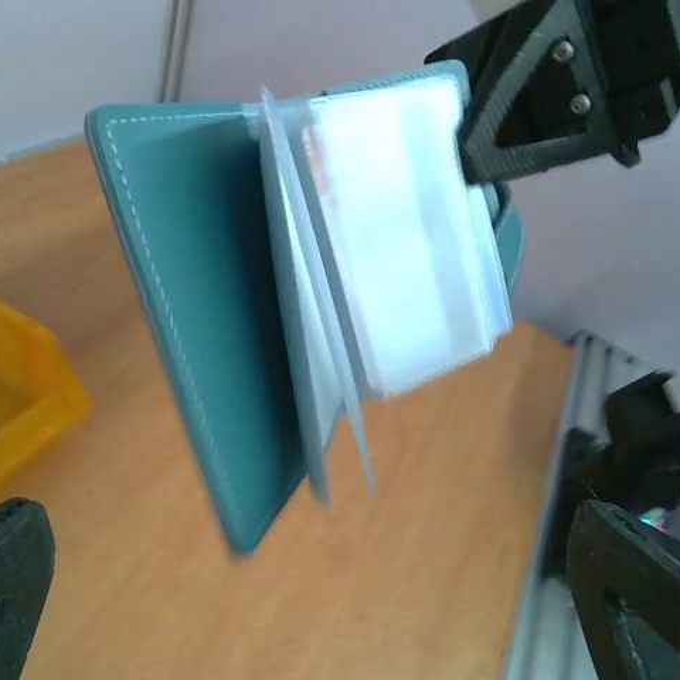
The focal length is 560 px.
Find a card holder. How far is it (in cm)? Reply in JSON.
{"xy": [176, 163], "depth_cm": 11.9}
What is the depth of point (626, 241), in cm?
68.5
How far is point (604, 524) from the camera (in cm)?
8.3
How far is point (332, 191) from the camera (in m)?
0.17
